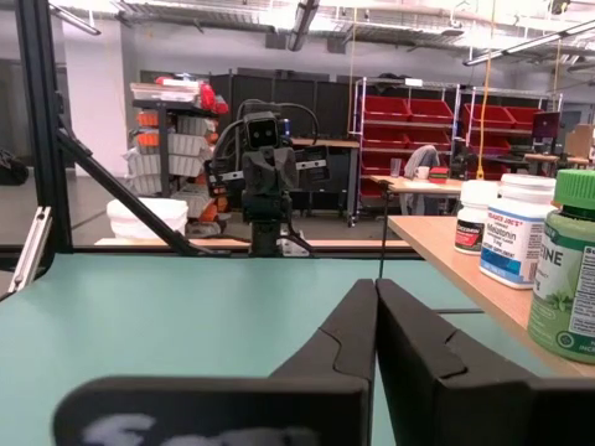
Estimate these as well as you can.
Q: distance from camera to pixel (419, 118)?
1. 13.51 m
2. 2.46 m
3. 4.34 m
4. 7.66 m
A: 3.
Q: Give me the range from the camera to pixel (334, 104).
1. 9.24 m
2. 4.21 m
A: 2.
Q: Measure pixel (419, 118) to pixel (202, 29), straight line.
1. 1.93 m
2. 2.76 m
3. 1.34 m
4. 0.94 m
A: 2.
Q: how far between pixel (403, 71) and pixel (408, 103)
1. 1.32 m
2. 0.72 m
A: 2.
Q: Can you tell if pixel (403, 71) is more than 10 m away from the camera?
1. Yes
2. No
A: 2.
